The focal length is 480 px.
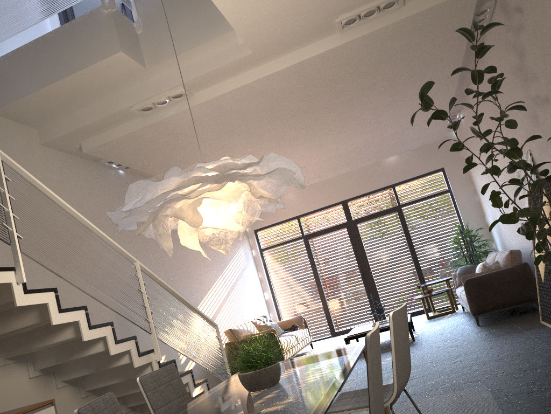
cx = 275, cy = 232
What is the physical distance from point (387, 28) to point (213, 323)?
12.7 feet

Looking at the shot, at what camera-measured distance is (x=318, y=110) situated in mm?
6415

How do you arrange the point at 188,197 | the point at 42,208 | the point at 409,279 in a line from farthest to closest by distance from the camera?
the point at 409,279
the point at 42,208
the point at 188,197

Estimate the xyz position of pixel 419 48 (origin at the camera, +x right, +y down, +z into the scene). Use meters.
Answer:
(1.63, -2.09, 5.40)

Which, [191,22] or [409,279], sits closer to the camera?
[191,22]

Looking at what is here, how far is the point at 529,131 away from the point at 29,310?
5.35 metres

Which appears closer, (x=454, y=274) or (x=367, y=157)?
(x=454, y=274)

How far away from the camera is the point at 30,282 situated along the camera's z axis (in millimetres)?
4651

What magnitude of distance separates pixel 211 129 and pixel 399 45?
7.97 feet

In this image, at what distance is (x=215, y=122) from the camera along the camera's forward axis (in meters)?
5.84

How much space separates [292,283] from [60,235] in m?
7.81

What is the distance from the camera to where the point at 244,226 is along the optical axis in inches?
110

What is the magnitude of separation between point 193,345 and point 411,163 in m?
7.04

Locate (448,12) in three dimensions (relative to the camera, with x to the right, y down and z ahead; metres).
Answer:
(1.73, -2.21, 4.77)

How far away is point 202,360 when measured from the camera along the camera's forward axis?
5.42m

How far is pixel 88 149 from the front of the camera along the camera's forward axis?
5587 millimetres

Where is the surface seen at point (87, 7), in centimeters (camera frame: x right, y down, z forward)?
(-250, -300, 634)

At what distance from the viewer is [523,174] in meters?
6.03

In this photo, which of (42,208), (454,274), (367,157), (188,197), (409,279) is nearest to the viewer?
(188,197)

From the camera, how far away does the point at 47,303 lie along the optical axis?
3567 millimetres

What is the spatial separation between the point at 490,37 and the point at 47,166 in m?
5.39

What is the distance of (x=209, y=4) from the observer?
4696 millimetres

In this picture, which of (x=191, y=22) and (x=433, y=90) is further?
(x=433, y=90)
